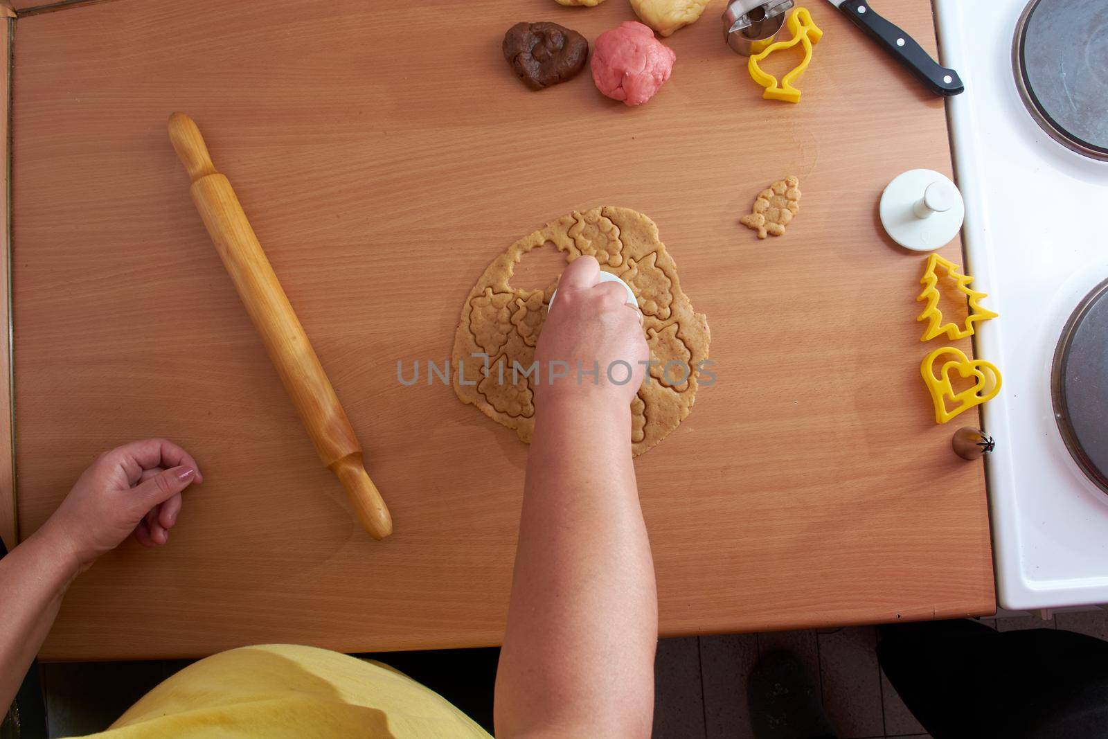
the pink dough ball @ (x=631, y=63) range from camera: 605 mm
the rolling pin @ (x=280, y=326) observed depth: 619 mm
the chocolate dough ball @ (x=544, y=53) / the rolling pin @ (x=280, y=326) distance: 302 mm
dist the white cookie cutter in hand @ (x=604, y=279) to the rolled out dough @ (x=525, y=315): 72 mm
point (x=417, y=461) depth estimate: 634 mm
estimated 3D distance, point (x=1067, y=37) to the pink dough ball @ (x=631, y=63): 338 mm
